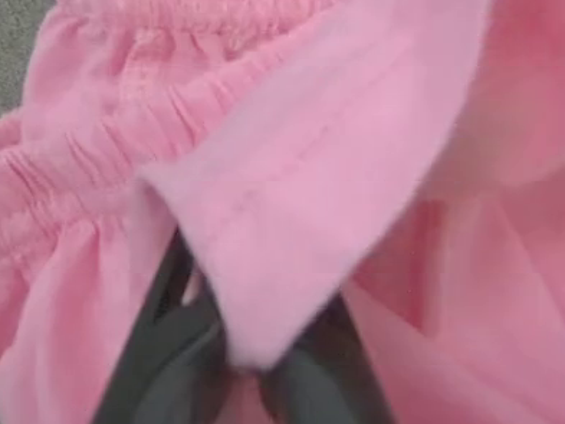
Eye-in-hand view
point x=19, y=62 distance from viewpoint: 154 millimetres.
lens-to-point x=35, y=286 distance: 144 millimetres.
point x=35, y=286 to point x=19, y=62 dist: 50 millimetres.
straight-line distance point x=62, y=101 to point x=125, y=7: 23 millimetres.
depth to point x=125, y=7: 134 millimetres.
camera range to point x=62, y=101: 139 millimetres.
